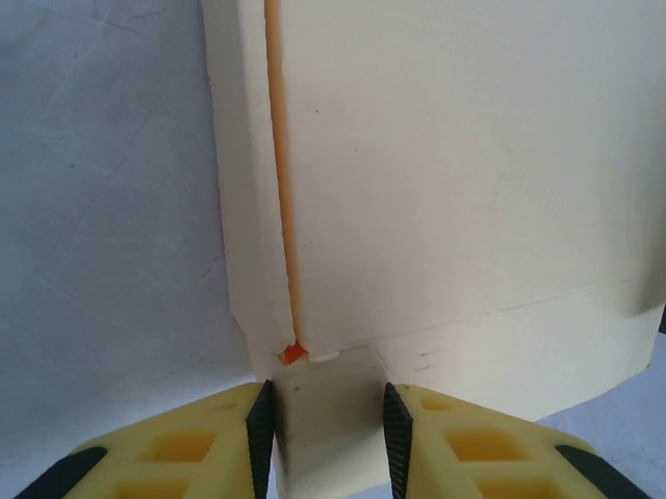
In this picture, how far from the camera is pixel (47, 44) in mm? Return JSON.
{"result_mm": 92}
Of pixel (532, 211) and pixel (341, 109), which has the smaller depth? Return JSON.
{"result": "pixel (341, 109)"}
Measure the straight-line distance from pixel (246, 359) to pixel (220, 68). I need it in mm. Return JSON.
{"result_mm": 78}
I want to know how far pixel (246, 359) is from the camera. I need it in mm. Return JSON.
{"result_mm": 119}
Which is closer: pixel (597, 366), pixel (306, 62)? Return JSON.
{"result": "pixel (306, 62)"}
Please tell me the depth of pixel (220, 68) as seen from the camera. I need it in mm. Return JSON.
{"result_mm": 93}
